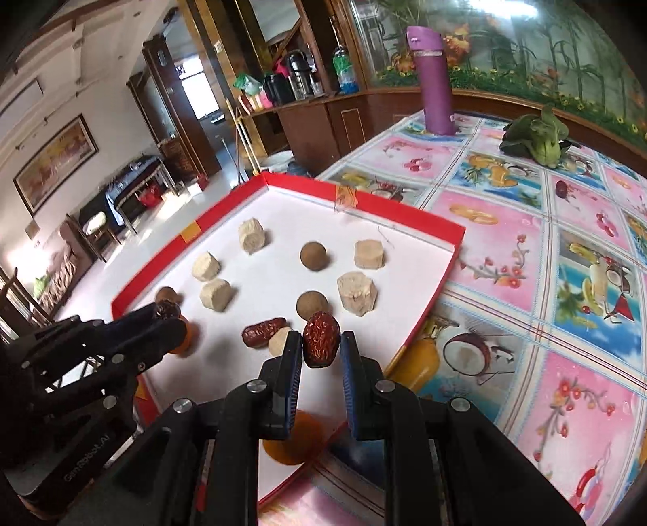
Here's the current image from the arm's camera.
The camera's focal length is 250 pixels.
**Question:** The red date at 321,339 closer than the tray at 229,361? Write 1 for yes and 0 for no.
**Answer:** 1

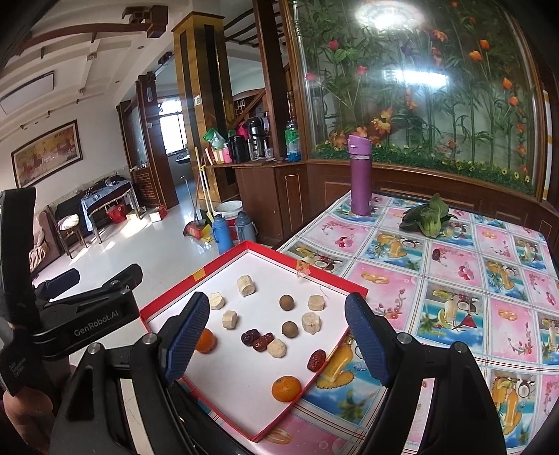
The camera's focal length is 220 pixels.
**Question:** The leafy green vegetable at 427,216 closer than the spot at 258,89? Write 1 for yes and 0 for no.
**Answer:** 1

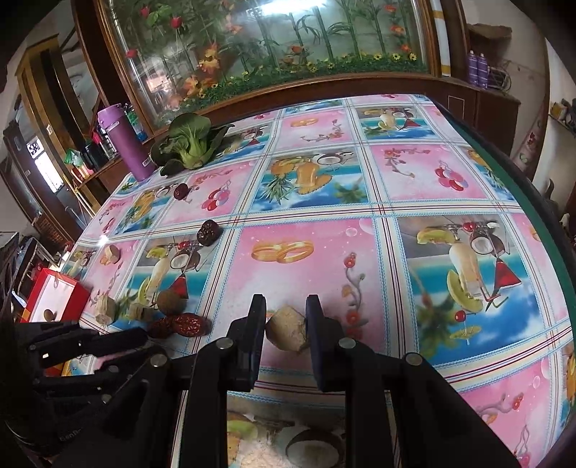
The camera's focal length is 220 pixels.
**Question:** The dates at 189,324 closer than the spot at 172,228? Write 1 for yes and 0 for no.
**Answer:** 1

